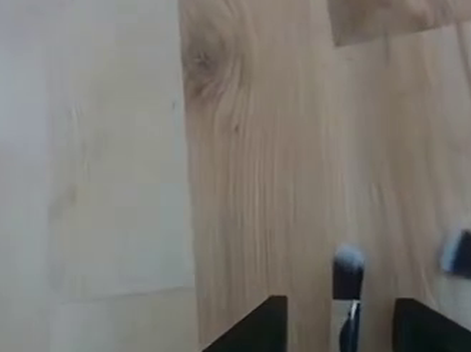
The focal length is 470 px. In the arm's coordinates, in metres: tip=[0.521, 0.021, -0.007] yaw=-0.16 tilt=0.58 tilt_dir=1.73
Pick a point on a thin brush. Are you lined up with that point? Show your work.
Thin brush: pixel (347, 278)
Going straight down, the gripper lands at: (343, 315)
Offset right in the picture ≈ 0.001 m
Offset up in the picture ≈ 0.009 m
Picture right, in the arm's axes = (cos(yaw), sin(yaw)) = (cos(-0.16), sin(-0.16)) = (0.987, -0.159)
Picture up, in the arm's axes = (-sin(yaw), cos(yaw)) = (0.159, 0.987)
Move = offset right * picture right + offset up * picture up = 0.001 * (0.987, -0.159) + 0.009 * (0.159, 0.987) = (0.002, 0.009) m
New position = tip + move = (0.521, 0.021) + (0.002, 0.009) = (0.523, 0.030) m
Length of the move = sqrt(0.002^2 + 0.009^2) = 0.009 m
Lined up (within 0.02 m)? 0.009 < 0.02, so yes
